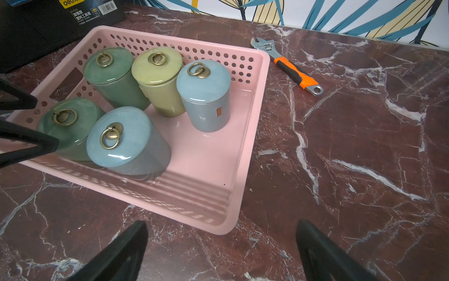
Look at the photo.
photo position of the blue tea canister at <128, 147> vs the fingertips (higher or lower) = higher
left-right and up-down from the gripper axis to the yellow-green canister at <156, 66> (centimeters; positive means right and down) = -9.6, -7.2
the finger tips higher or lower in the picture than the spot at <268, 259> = higher
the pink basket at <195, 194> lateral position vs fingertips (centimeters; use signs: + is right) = -4.0
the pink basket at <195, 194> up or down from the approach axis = down
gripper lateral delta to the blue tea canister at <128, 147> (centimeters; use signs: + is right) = -11.0
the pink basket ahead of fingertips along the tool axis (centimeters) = 12.1
